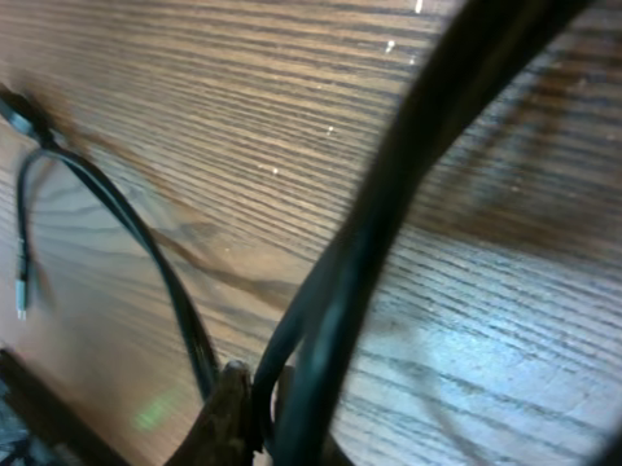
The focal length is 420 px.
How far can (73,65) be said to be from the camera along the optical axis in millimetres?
174

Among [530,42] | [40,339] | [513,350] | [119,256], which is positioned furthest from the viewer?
[40,339]

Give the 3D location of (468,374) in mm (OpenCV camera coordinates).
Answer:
(45, 41, 127)

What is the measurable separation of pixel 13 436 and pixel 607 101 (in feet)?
1.271

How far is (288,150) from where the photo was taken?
5.25 inches

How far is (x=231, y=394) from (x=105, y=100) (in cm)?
14.8

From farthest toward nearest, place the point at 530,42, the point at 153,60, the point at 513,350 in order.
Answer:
the point at 153,60 → the point at 513,350 → the point at 530,42

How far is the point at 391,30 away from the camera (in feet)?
0.351

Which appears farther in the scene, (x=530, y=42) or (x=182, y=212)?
(x=182, y=212)

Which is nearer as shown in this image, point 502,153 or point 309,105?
point 502,153

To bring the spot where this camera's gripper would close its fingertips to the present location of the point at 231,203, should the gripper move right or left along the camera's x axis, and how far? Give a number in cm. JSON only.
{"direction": "left", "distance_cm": 2.0}

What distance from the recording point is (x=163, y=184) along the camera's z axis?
0.553 ft

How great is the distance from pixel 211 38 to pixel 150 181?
6.7 centimetres

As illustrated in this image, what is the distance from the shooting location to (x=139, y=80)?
0.157 m

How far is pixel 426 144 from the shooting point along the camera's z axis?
112 mm

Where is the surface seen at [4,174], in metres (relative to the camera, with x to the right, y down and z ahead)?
(-0.189, -0.036, 0.241)

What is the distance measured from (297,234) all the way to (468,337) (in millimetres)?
60

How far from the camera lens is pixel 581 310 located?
0.349 ft

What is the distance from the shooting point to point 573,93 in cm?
9.4

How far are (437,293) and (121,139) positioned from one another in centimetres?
14.0

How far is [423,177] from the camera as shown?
0.115m

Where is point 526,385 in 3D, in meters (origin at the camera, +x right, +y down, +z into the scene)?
(0.058, 0.041, 0.119)

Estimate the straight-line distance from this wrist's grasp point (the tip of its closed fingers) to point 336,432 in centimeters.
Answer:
8.2

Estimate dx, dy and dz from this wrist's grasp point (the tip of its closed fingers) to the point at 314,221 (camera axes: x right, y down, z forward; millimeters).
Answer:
(10, -38, 42)

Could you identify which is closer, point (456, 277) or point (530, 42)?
point (530, 42)

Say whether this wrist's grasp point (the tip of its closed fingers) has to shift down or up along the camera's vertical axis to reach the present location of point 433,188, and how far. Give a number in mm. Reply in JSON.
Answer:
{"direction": "up", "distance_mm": 46}
